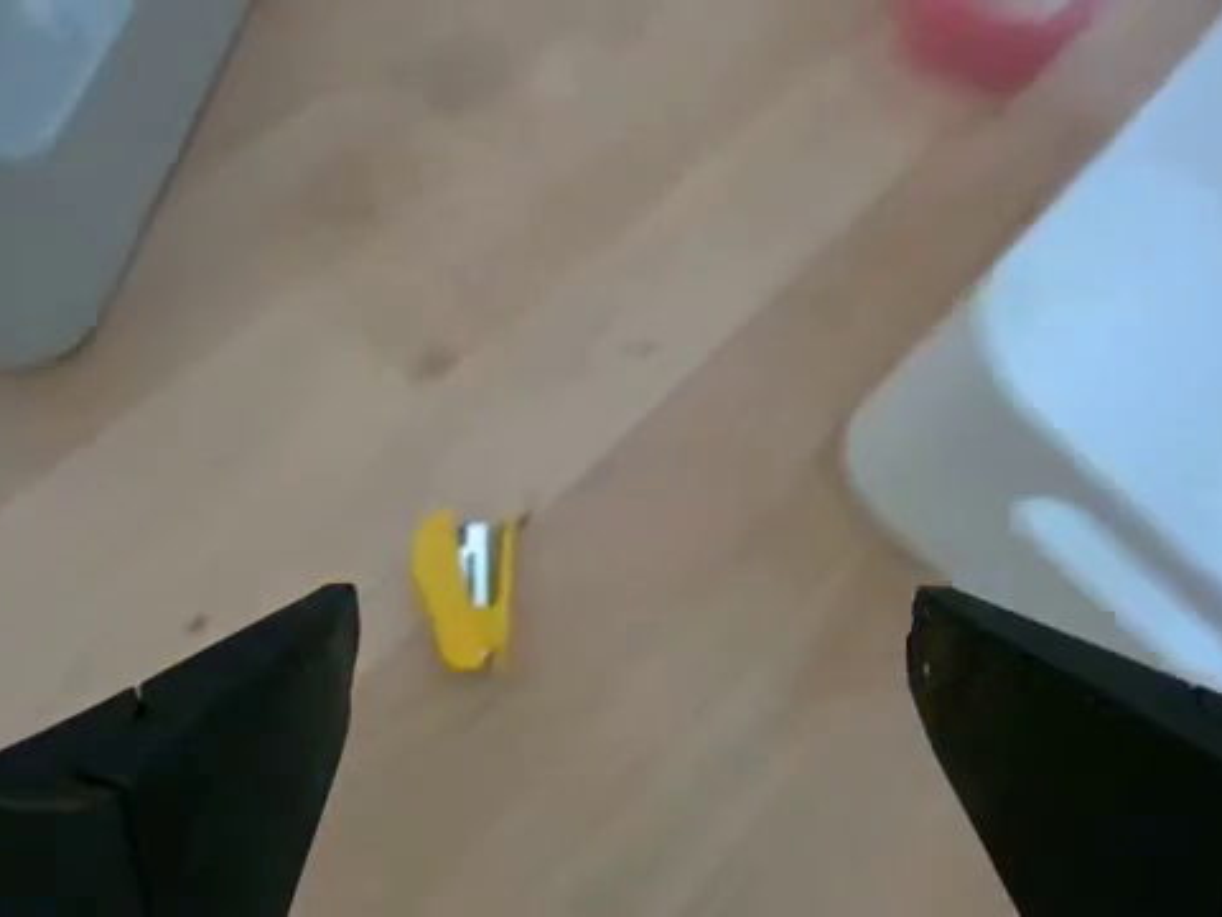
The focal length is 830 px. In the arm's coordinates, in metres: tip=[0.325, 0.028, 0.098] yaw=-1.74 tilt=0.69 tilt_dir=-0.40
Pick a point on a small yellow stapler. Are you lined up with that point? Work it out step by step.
Small yellow stapler: pixel (464, 592)
Where the gripper would land if lowered straight down: (516, 671)
Offset right in the picture ~ -0.015 m
Offset up in the picture ~ 0.017 m
Picture right, in the arm's axes = (cos(yaw), sin(yaw)) = (cos(-1.74), sin(-1.74)) = (-0.168, -0.986)
Picture up, in the arm's axes = (-sin(yaw), cos(yaw)) = (0.986, -0.168)
Move = offset right * picture right + offset up * picture up = -0.015 * (-0.168, -0.986) + 0.017 * (0.986, -0.168) = (0.019, 0.012) m
Goal = tip + move = (0.325, 0.028) + (0.019, 0.012) = (0.344, 0.040) m
Distance to move = sqrt(0.019**2 + 0.012**2) = 0.022 m
Lined up (within 0.02 m)? 0.022 >= 0.02, so no
